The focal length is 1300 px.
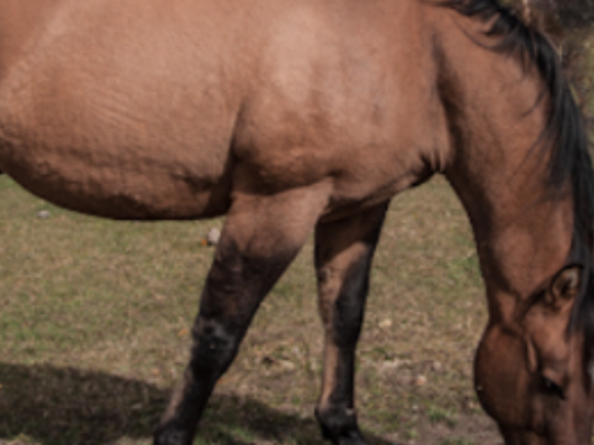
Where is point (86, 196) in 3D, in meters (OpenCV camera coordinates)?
(-0.71, -0.09, 4.46)

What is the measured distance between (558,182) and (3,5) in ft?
6.28

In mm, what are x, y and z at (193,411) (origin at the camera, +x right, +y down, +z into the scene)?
(-348, 641, 4467)

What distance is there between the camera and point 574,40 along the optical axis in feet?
44.8

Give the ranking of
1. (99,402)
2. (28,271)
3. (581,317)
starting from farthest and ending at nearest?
(28,271) → (99,402) → (581,317)

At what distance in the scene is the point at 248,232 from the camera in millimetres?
4274

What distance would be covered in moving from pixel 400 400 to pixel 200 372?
1541 mm

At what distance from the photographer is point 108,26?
4.26m

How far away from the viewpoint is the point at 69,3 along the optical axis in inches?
169

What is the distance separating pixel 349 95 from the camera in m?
4.12

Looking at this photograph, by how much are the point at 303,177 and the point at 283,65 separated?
37 cm

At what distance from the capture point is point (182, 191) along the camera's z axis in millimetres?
4374

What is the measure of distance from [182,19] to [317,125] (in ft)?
1.88

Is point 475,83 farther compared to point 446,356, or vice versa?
point 446,356

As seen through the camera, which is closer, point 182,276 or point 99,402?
point 99,402

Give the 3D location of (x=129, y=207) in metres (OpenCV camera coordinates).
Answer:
(-0.57, -0.05, 4.47)

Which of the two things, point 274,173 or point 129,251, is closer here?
point 274,173

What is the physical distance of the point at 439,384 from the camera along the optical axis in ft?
19.5

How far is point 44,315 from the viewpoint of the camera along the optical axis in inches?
285

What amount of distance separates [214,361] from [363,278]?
0.76 metres

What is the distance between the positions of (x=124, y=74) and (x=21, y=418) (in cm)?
200

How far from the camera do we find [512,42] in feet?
14.0

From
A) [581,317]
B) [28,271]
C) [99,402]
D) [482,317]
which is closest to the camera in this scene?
[581,317]
